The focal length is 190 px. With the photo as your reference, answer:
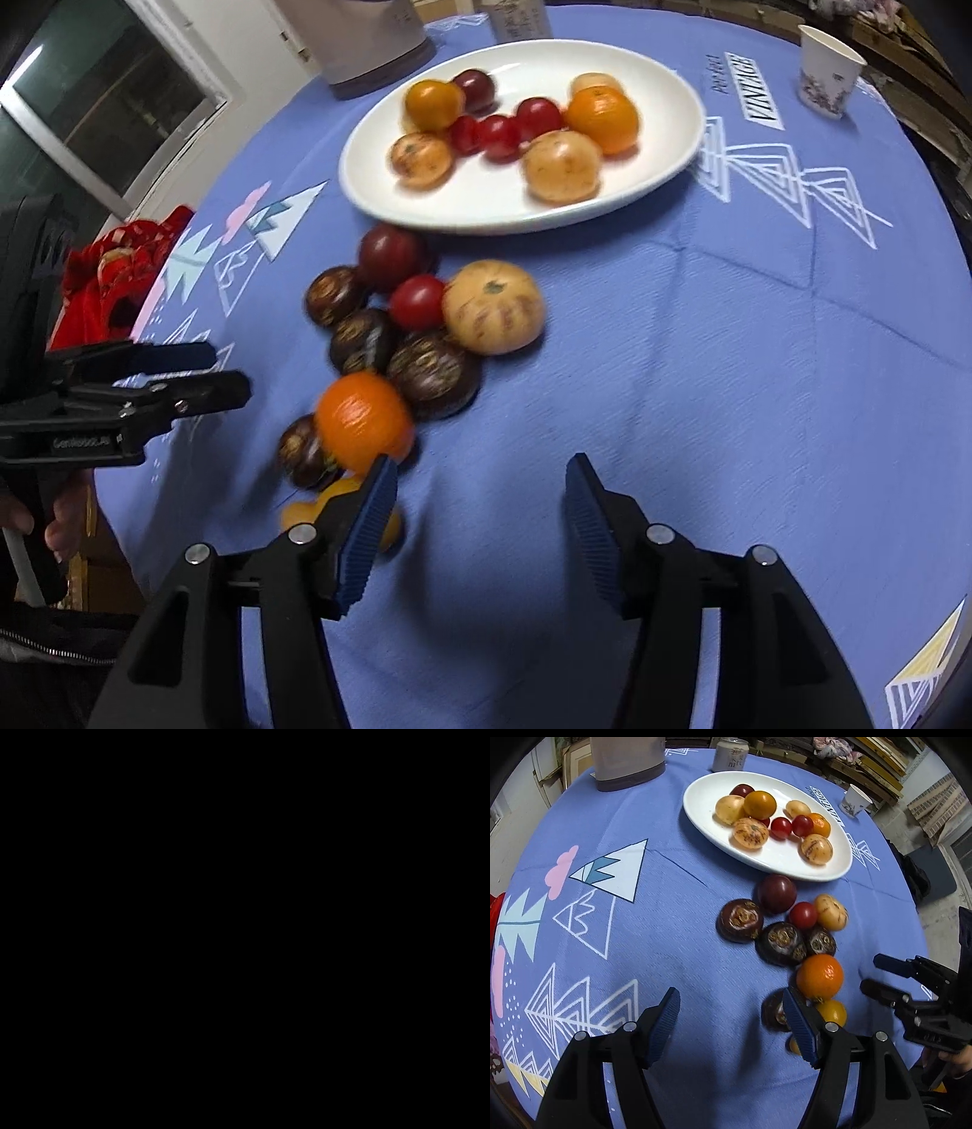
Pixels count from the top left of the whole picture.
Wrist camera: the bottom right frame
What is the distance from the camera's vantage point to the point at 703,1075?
135mm

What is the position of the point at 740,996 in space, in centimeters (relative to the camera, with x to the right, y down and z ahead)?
(0.8, 4.9, 16.3)

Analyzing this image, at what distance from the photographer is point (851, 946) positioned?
0.677 feet

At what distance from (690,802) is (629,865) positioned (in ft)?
0.363

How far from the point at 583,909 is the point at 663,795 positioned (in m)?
0.223

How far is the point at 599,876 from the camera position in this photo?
0.535ft

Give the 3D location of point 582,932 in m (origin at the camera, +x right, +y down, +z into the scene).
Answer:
(-0.153, -0.011, 0.145)

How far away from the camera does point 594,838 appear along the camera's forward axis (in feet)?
0.572

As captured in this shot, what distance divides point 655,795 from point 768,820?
0.197 m

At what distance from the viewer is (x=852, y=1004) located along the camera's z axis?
18.5 centimetres

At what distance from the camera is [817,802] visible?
0.245 metres

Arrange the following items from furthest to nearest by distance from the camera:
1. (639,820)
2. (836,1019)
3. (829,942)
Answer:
(639,820)
(829,942)
(836,1019)

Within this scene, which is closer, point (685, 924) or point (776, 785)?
point (685, 924)

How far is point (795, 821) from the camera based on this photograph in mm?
195

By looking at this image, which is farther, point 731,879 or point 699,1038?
point 731,879

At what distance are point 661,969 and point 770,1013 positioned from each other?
10.2cm

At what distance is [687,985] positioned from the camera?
0.510 ft
